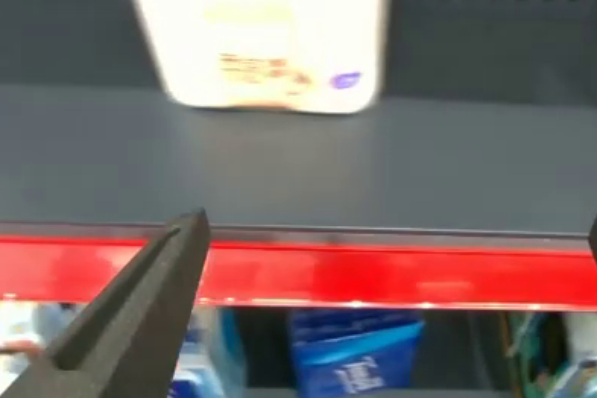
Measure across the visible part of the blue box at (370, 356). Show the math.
Actual span ≈ 14.7 cm
Edge pixels: (292, 356), (413, 356)
Apparent span = 413 - 292 = 121 px
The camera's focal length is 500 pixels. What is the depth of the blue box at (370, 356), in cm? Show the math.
Depth = focal length * actual span / apparent span = 500 * 14.7 / 121 = 60.7 cm
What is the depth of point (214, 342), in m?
0.515
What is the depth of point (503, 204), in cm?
31.5
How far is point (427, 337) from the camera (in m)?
0.720
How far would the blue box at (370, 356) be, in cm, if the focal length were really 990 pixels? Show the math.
Depth = focal length * actual span / apparent span = 990 * 14.7 / 121 = 120.3 cm
